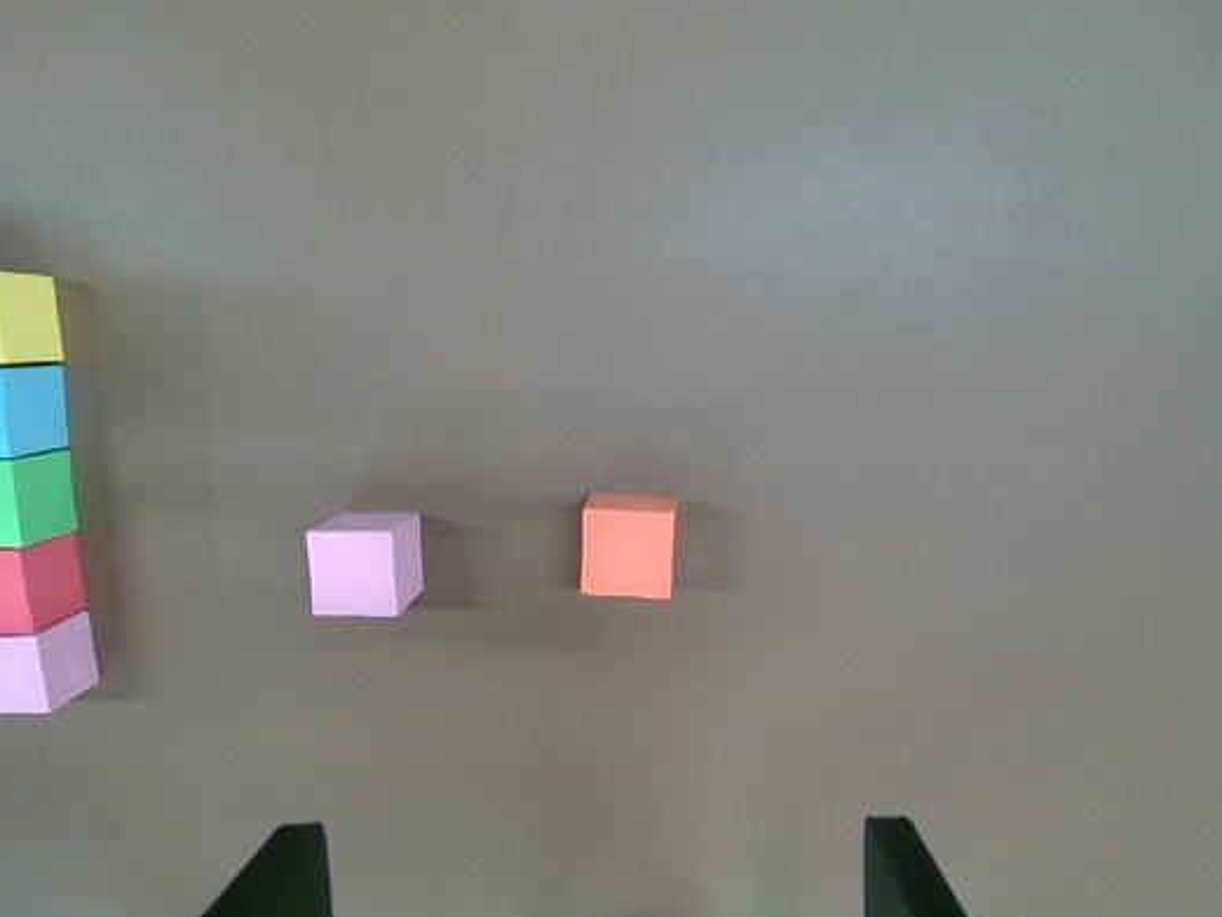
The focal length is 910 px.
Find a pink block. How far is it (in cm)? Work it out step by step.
Position in the image: (8, 671)
Edges: (21, 636), (35, 712)
Size in the image = √((35 − 21)² + (712 − 636)²) = 77 px
True size ≈ 5.8 cm
Depth = focal length × true size / size in the image = 910 × 5.8 / 77 = 68.5 cm
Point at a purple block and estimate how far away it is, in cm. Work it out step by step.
Position in the image: (362, 554)
Edges: (311, 568), (421, 562)
Size in the image = √((421 − 311)² + (568 − 562)²) = 110 px
True size ≈ 7.4 cm
Depth = focal length × true size / size in the image = 910 × 7.4 / 110 = 61.2 cm
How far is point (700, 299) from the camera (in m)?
0.631
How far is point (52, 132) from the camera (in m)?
0.626
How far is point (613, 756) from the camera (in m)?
0.704
